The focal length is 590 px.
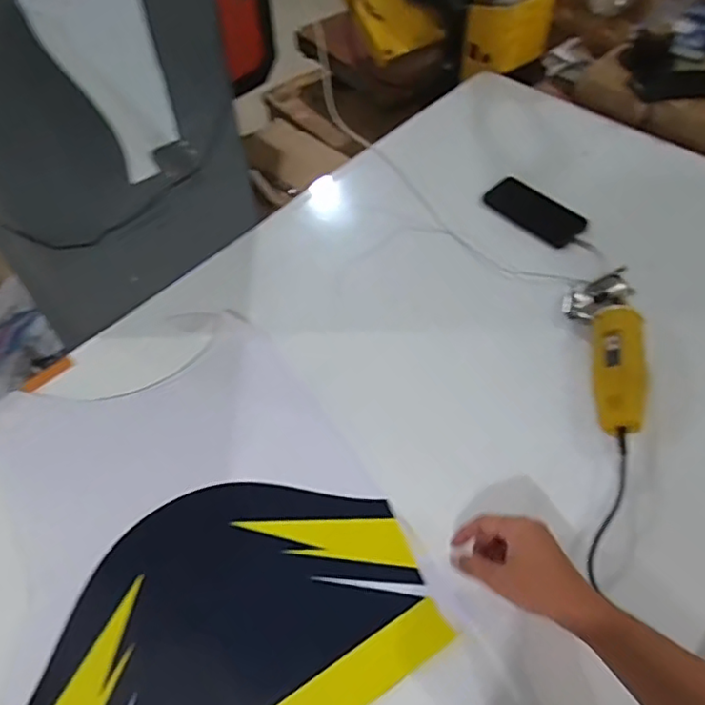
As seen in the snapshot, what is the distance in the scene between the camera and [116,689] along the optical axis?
1.880ft

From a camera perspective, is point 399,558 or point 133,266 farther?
point 133,266

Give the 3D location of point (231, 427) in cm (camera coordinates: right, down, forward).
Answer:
(-15.7, 9.7, 77.1)

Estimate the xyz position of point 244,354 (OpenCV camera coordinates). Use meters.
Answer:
(-0.146, 0.003, 0.800)

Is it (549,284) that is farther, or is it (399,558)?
(549,284)

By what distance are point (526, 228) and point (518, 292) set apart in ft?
0.456

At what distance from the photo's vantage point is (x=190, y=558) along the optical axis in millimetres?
648

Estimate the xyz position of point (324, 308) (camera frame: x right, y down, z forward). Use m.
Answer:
(-0.043, -0.067, 0.903)

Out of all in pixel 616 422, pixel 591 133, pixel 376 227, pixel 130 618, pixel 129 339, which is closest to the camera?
pixel 130 618

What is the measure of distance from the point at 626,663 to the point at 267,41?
1260 millimetres

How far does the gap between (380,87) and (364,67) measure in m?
0.057

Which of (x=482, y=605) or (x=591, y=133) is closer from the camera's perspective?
(x=482, y=605)

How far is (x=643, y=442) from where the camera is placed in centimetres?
68.0

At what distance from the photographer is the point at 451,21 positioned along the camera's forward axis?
1.356 m

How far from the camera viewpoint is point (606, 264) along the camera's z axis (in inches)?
34.71

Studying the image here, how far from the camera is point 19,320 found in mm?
1457

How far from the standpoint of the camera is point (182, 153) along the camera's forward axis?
0.786 metres

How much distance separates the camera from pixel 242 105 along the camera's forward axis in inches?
65.83

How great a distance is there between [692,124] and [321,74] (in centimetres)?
89.3

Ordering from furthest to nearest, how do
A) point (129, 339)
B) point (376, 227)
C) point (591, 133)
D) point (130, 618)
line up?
point (591, 133), point (376, 227), point (129, 339), point (130, 618)

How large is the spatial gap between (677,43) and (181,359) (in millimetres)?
1127

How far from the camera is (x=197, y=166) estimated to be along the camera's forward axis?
809mm

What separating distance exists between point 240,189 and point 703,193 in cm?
79.0
